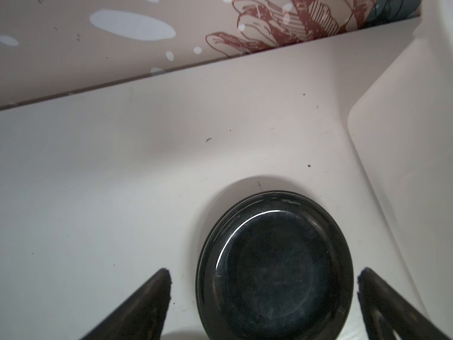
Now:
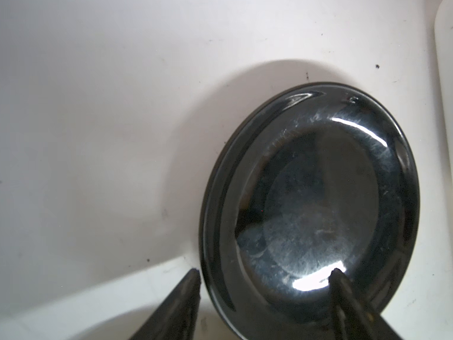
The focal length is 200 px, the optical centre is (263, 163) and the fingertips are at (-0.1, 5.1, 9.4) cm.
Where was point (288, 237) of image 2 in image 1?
[255, 288]
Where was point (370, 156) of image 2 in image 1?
[306, 227]
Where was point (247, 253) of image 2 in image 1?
[227, 300]
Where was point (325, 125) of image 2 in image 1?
[268, 214]
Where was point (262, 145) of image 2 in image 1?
[230, 231]
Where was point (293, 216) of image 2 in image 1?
[257, 273]
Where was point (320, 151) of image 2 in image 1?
[270, 230]
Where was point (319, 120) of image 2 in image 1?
[263, 213]
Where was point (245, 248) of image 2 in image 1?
[226, 296]
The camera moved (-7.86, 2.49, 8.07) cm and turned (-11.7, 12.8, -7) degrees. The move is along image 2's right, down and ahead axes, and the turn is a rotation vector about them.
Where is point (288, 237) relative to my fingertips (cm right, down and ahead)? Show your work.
Same point in image 1: (255, 288)
Lens distortion: small
Corrected for the turn = (255, 288) rotated by (11.7, -12.8, 7) degrees = (200, 236)
Parallax in x = 200 - 288 = -88 px
Pixels from centre = 200 - 263 = -63 px
Depth = (focal length * move right - pixels from centre * move ahead) / parallax = (200 * (-7.86) - (-63) * 8.07) / (-88) = (-1572 - (-508.41)) / (-88) = -1063.59 / (-88) = 12.1 cm
Right of the camera: about 1.5 cm
Down from the camera: about 4.1 cm
Offset = (right, down, depth) - fingertips = (1.5, 4.1, 12.1) - (-0.1, 5.1, 9.4) = (1.6, -1.0, 2.7) cm
Is that point where the fingertips would close? no
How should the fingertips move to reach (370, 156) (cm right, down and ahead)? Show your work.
Same point in image 1: (306, 227)
Lens distortion: small
Corrected for the turn = (306, 227) rotated by (11.7, -12.8, 7) degrees = (255, 185)
Parallax in x = 255 - 370 = -115 px
Pixels from centre = 255 - 263 = -8 px
Depth = (focal length * move right - pixels from centre * move ahead) / parallax = (200 * (-7.86) - (-8) * 8.07) / (-115) = (-1572 - (-64.56)) / (-115) = -1507.44 / (-115) = 13.1 cm
Right of the camera = (x - centre x) * depth / focal length = (370 - 263) * 13.1 / 200 = 7.0 cm
Down from the camera = (y - centre y) * depth / focal length = (156 - 163) * 13.1 / 200 = -0.5 cm
Offset = (right, down, depth) - fingertips = (7.0, -0.5, 13.1) - (-0.1, 5.1, 9.4) = (7.1, -5.6, 3.7) cm
Is that point where the fingertips would close? no
